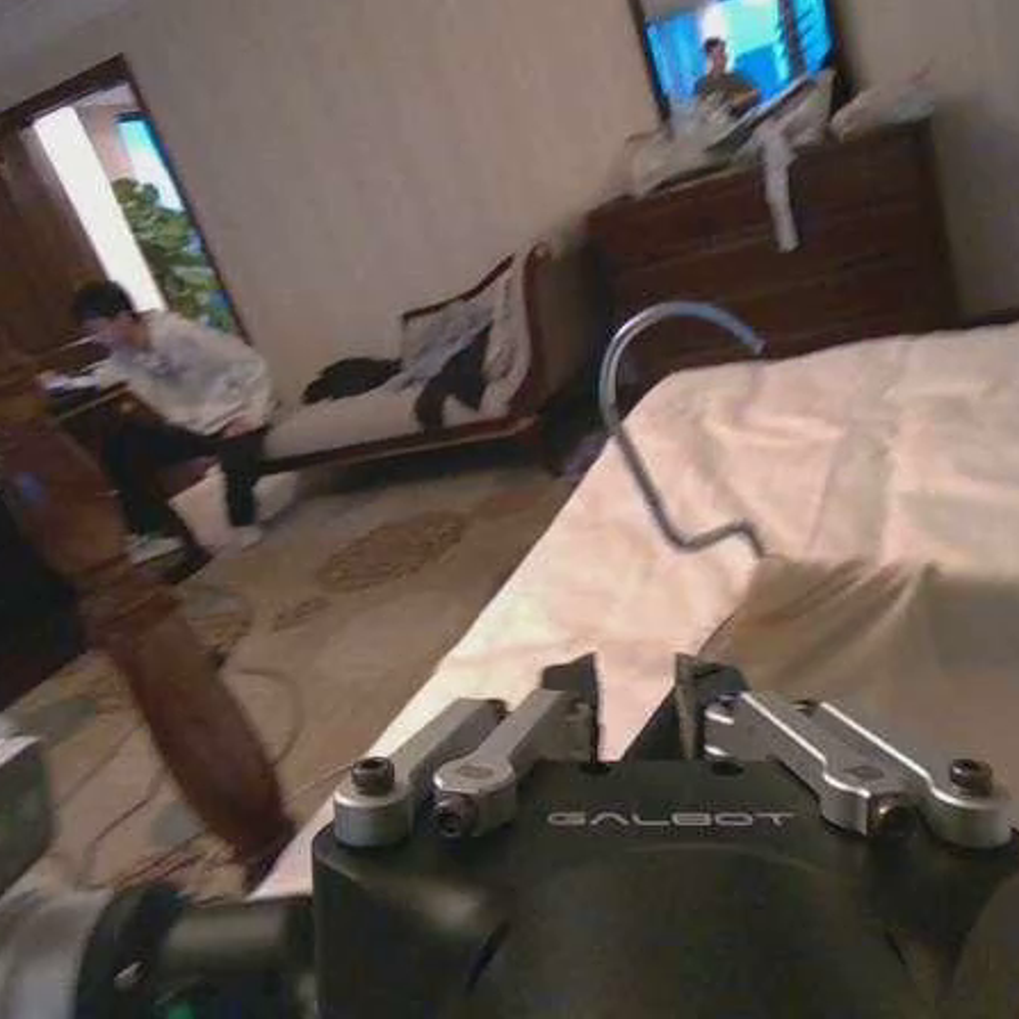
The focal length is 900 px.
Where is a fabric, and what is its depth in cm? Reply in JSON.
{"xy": [199, 375], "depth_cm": 363.1}
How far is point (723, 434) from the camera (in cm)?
147.4
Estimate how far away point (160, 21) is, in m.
3.988
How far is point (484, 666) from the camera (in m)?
0.988
